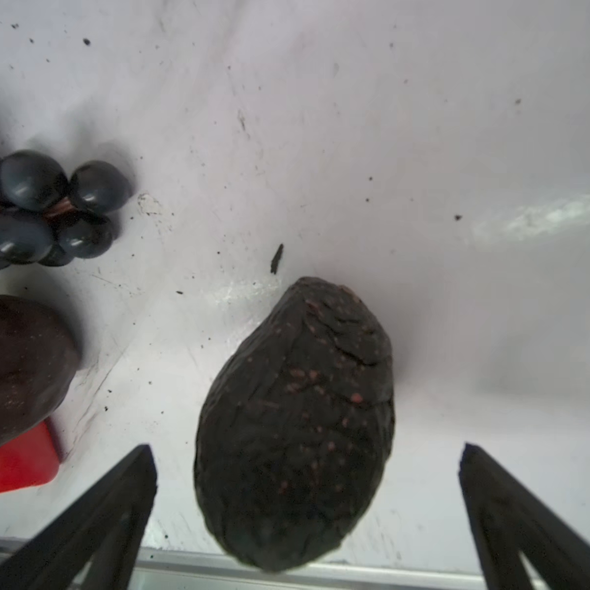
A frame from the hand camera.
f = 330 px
Q1. Vertically, in the gripper's view, how far is the blackish avocado at x=295, y=418 from the jaws' center line?
1: 2.4 cm down
2: 2.4 cm up
A1. 2: 2.4 cm up

Q2. What's the sideways correction so the jaws line up with the blackish avocado at x=295, y=418?
A2. 0.4 cm left

